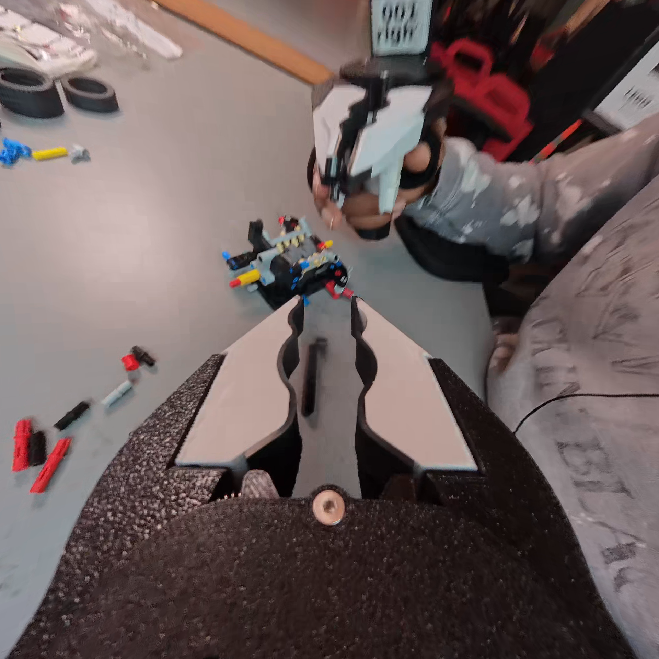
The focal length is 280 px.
1. How far is the point at column 244, row 393 to the model @ column 289, row 264 in cm?
14.3 centimetres.
2. From the camera's point of view, is the point at column 546, row 147 or the point at column 335, row 456 farther away?
The point at column 546, row 147.
3. Say the depth of the black pin @ column 312, row 374. Answer in cm.
20.4 centimetres.
